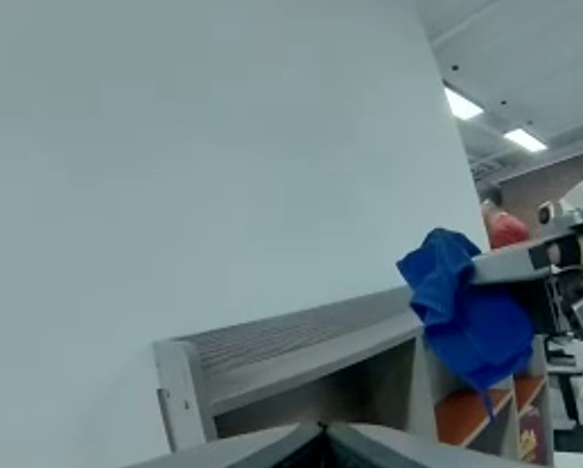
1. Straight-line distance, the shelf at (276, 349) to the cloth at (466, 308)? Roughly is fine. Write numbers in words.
ten inches
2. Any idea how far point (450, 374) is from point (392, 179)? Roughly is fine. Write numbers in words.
eighteen inches
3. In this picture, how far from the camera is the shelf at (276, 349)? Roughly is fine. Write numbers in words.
eighteen inches
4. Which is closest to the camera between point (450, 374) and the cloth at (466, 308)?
the cloth at (466, 308)
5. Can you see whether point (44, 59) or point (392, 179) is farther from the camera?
point (392, 179)
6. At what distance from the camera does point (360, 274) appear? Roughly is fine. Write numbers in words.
twenty-four inches
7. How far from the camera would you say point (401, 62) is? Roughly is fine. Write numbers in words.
thirty-six inches
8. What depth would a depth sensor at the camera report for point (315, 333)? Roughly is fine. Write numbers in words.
nineteen inches
